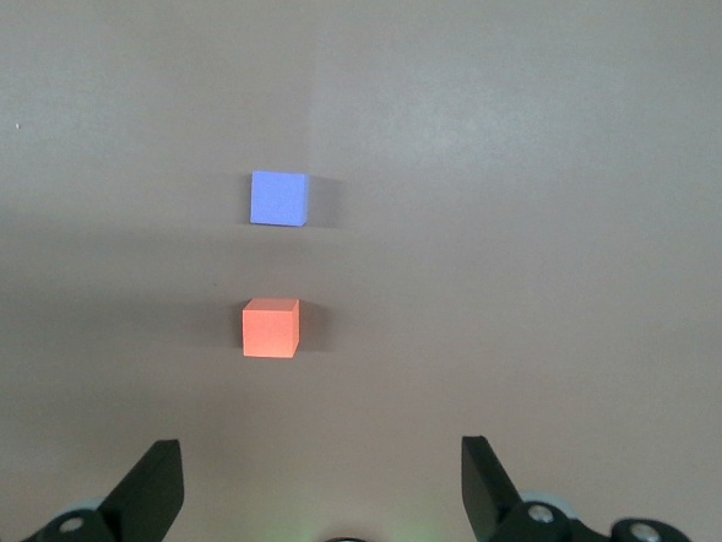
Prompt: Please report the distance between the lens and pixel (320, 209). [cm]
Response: 61.4 cm or so.

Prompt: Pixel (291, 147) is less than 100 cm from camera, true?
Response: yes

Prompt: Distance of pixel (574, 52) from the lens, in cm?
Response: It's 57.2 cm away.

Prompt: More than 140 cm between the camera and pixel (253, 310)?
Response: no

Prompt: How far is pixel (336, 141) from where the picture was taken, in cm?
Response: That's 59.6 cm.

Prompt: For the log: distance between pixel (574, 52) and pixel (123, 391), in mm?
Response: Approximately 747 mm.

